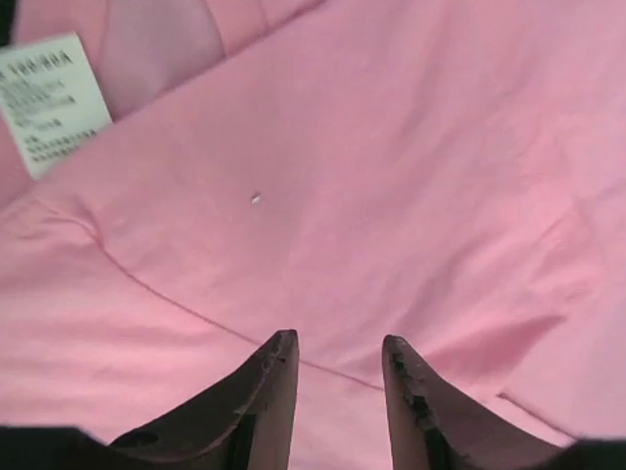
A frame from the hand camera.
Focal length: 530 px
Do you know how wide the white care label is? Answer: approx. 31mm
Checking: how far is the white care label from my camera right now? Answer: approx. 166mm
